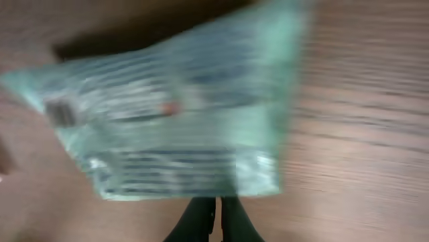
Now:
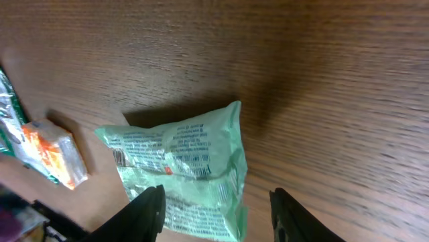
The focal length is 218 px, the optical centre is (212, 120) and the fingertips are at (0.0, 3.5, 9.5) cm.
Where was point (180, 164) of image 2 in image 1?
[200, 90]
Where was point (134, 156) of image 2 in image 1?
[95, 103]
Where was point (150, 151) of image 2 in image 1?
[131, 84]
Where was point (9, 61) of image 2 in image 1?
out of view
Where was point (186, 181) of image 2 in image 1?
[211, 116]
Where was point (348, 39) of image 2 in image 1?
out of view
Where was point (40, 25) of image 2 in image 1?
out of view
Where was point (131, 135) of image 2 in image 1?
[87, 66]
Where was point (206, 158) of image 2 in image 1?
[251, 71]
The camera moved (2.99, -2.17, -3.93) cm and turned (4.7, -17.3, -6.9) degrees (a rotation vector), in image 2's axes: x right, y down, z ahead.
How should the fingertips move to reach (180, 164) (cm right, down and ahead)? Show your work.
In image 1: (200, 90)
Lens distortion: small
With the camera's turn undone = (200, 90) rotated by (-4.7, 17.3, 6.9) degrees = (269, 110)
Parallax in x = 269 - 180 = 89 px
Pixels from centre = 269 - 212 = 57 px
Depth = (focal length * move right - pixels from centre * move ahead) / parallax = (218 * 2.99 - 57 * (-3.93)) / 89 = (651.82 - (-224.01)) / 89 = 875.83 / 89 = 9.8 cm
Right of the camera = (x - centre x) * depth / focal length = (180 - 212) * 9.8 / 218 = -1.4 cm
Down from the camera = (y - centre y) * depth / focal length = (164 - 120) * 9.8 / 218 = 2.0 cm
Offset = (right, down, depth) - fingertips = (-1.4, 2.0, 9.8) - (0.0, 3.5, 9.5) = (-1.4, -1.5, 0.3) cm
Would the fingertips close on that exact spot? maybe
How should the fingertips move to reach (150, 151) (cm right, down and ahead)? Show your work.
In image 1: (131, 84)
Lens distortion: small
With the camera's turn undone = (131, 84) rotated by (-4.7, 17.3, 6.9) degrees = (204, 99)
Parallax in x = 204 - 150 = 54 px
Pixels from centre = 204 - 212 = -8 px
Depth = (focal length * move right - pixels from centre * move ahead) / parallax = (218 * 2.99 - (-8) * (-3.93)) / 54 = (651.82 - 31.44) / 54 = 620.38 / 54 = 11.5 cm
Right of the camera = (x - centre x) * depth / focal length = (150 - 212) * 11.5 / 218 = -3.3 cm
Down from the camera = (y - centre y) * depth / focal length = (151 - 120) * 11.5 / 218 = 1.6 cm
Offset = (right, down, depth) - fingertips = (-3.3, 1.6, 11.5) - (0.0, 3.5, 9.5) = (-3.3, -1.9, 2.0) cm
Would the fingertips close on that exact spot? no
